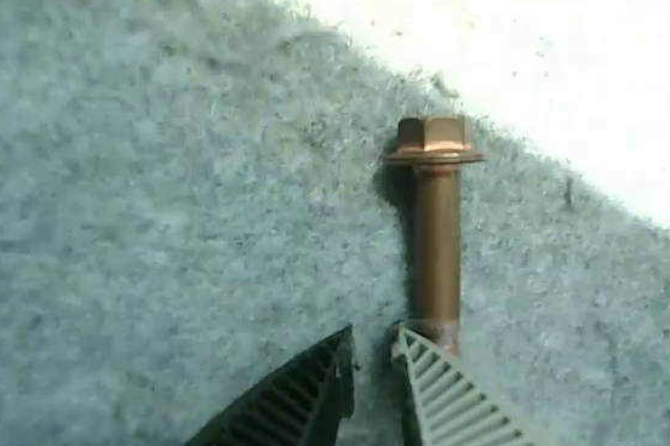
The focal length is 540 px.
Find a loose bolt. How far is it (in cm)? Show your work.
Pixel: (435, 230)
Opposite edges: (413, 311), (439, 116)
Span in the image = √((439 - 413)² + (311 - 116)²) = 197 px
Physical span ≈ 4.3 cm
Depth = focal length · physical span / span in the image = 540 · 4.3 / 197 = 11.8 cm
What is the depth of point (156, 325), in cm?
10.5
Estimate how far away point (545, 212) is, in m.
0.14
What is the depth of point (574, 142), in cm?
13.7
